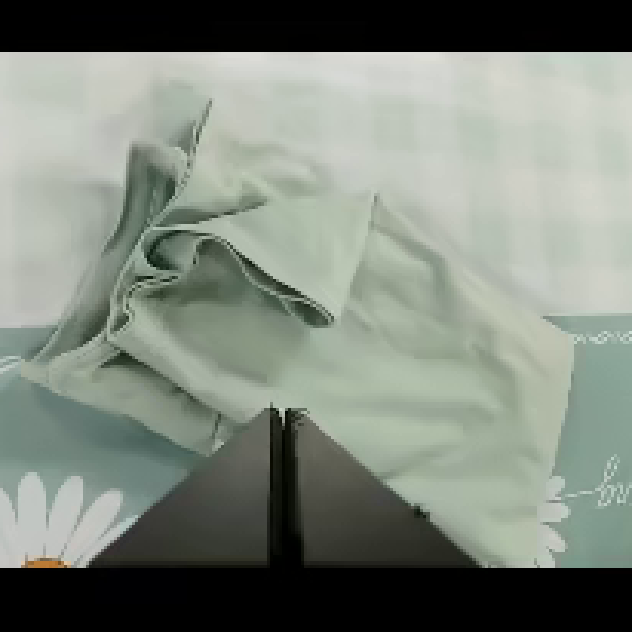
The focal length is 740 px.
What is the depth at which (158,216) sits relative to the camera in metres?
0.403

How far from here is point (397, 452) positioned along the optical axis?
0.466 meters

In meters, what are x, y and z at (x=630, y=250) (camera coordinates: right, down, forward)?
(0.262, -0.055, 0.623)

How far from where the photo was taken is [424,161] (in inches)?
20.50

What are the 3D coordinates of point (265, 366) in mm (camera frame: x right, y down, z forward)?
(-29, 29, 428)

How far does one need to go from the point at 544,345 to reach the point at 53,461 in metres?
0.358

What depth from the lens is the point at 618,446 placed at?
0.575 m

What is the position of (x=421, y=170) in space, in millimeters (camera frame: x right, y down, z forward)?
(74, -102, 517)

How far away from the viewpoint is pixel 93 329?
38.1 cm

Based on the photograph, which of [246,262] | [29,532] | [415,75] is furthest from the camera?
[415,75]

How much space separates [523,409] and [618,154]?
256 mm

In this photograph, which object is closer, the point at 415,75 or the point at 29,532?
the point at 29,532

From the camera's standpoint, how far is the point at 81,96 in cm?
39.8

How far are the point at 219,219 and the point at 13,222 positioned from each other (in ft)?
0.372

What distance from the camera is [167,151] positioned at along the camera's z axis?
419 mm

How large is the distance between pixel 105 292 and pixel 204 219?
0.243 feet

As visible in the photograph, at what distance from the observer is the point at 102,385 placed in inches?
14.84

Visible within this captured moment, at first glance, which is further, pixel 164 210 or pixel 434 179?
pixel 434 179

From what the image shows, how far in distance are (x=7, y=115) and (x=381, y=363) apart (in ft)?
0.852

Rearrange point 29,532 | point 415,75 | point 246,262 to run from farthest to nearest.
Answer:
point 415,75 → point 246,262 → point 29,532

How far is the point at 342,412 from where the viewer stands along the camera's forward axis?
1.474 ft

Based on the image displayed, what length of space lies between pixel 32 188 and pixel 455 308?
28.4 cm
